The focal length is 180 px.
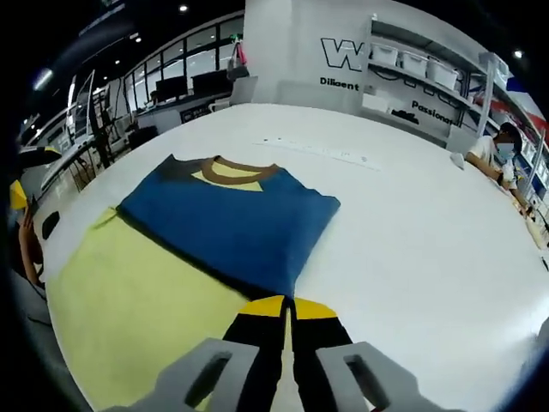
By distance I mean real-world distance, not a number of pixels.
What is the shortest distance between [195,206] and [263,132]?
325mm

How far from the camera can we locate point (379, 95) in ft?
4.823

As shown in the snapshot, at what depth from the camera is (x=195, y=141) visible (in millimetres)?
423

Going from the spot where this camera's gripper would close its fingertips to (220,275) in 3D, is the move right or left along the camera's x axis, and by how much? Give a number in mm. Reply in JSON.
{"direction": "left", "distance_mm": 71}

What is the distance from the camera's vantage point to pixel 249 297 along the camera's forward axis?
140 millimetres

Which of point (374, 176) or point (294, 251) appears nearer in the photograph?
point (294, 251)

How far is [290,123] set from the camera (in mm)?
541

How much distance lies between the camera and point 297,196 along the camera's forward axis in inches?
9.09

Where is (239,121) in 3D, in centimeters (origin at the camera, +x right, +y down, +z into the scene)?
(-15.8, -32.9, 56.1)

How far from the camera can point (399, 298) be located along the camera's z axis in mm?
136

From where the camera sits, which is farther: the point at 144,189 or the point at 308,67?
the point at 308,67

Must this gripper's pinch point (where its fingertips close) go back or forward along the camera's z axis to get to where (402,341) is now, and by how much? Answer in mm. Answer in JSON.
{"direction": "back", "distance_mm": 24}

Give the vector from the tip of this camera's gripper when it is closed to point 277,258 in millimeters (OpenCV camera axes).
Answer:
(-18, -18, 25)

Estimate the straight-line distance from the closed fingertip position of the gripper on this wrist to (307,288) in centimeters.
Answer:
2.4

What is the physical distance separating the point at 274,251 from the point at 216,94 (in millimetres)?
2522

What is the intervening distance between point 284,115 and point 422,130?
1.630 meters

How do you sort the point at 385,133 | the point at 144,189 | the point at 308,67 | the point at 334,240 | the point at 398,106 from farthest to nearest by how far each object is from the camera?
the point at 308,67
the point at 398,106
the point at 385,133
the point at 144,189
the point at 334,240

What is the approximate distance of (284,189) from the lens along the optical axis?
0.249 metres

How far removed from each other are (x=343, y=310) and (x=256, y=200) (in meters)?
0.162

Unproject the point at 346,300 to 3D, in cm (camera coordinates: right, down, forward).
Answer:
(5.4, 7.5, 13.9)

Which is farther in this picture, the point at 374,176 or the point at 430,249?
the point at 374,176

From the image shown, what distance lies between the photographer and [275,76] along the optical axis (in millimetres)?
1984

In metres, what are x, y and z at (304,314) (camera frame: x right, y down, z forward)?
(0.010, 0.051, 0.082)

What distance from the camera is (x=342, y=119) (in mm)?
653

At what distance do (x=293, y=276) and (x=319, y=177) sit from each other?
18.9cm

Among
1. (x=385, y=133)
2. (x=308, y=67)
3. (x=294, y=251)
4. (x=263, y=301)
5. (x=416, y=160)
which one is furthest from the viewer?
(x=308, y=67)

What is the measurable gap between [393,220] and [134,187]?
452 mm
